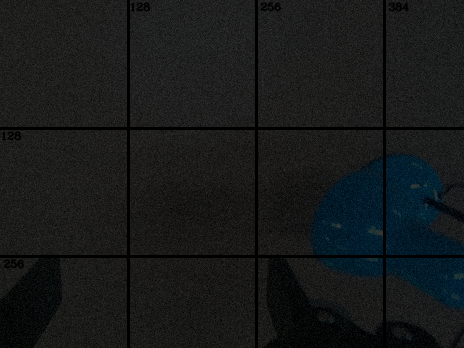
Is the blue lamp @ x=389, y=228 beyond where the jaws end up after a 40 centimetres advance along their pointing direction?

no

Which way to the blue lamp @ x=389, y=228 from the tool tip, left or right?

right

